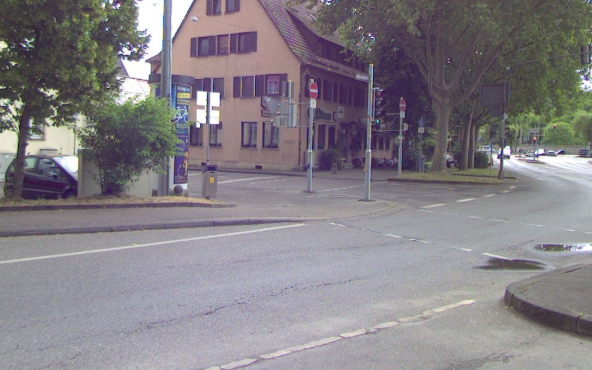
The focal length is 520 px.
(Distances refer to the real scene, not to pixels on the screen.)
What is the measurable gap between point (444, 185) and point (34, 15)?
60.0 ft

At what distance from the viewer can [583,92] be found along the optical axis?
5366 centimetres

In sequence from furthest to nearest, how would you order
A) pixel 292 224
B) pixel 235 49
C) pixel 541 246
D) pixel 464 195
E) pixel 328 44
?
pixel 328 44
pixel 235 49
pixel 464 195
pixel 292 224
pixel 541 246

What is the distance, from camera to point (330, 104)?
1444 inches

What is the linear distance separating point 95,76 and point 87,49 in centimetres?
148

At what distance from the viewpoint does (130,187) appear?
13.8 metres

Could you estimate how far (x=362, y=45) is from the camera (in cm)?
3506

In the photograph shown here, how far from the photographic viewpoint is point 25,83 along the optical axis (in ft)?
30.9

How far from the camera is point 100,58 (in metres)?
10.5

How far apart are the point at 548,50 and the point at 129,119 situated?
29795 millimetres

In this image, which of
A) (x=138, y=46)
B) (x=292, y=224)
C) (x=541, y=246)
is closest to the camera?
(x=541, y=246)

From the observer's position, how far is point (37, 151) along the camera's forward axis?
76.4ft

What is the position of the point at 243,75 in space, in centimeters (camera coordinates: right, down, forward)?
(-348, -698, 3409)

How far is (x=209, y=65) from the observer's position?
116 feet

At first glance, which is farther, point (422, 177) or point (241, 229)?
point (422, 177)

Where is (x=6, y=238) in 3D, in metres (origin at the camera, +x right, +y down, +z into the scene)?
(-4.34, 0.78, 7.50)

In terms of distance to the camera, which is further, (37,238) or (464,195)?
(464,195)

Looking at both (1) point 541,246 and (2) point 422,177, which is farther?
(2) point 422,177

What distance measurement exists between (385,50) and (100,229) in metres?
32.7

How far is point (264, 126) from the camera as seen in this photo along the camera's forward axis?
127 feet

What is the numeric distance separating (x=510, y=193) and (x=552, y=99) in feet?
127

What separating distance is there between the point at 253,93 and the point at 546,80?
88.1 ft

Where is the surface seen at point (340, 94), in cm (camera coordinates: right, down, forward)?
(317, -635, 3840)
